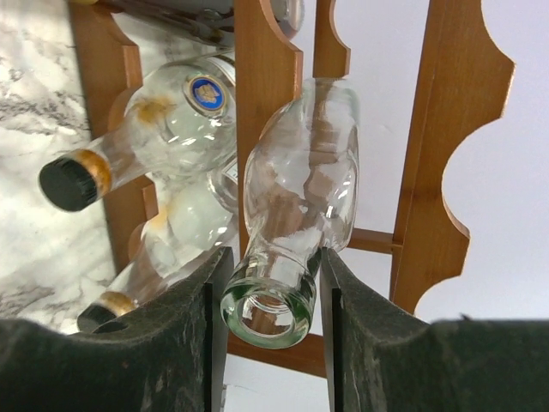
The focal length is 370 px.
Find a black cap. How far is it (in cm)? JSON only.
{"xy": [68, 184], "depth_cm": 18.7}
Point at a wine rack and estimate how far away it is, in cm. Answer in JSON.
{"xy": [467, 70], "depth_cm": 18.3}
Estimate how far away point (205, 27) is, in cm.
28.1
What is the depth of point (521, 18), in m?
0.51
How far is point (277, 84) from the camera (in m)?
0.21
